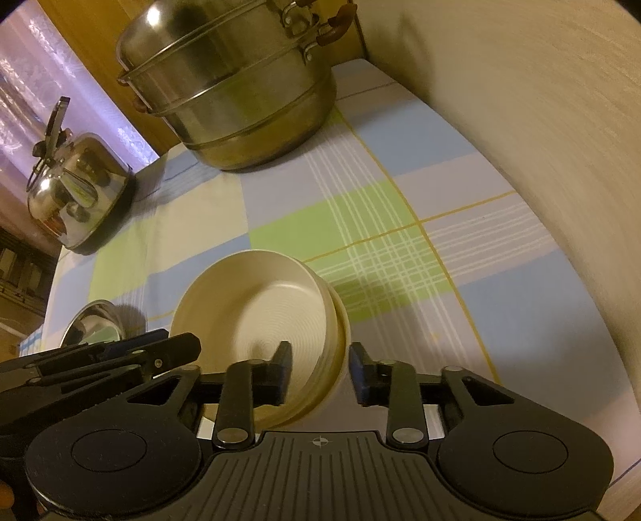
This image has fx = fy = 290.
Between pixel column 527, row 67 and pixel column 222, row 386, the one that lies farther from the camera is pixel column 527, row 67.
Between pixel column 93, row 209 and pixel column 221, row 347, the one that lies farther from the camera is pixel column 93, row 209.
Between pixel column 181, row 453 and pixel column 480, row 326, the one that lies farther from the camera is pixel column 480, row 326.
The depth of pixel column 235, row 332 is 19.2 centimetres.
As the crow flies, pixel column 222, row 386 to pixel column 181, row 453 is 3.8 centimetres.
